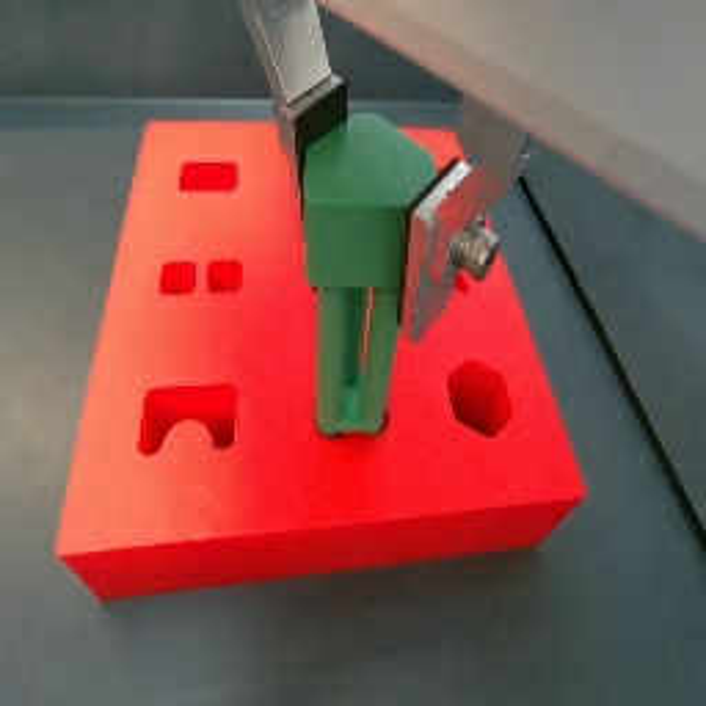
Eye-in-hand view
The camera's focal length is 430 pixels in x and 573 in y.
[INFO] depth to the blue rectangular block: no blue rectangular block in this image
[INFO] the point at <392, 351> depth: 169 mm
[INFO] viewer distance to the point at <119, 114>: 387 mm
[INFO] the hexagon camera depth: 240 mm
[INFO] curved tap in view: no
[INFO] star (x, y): no star visible
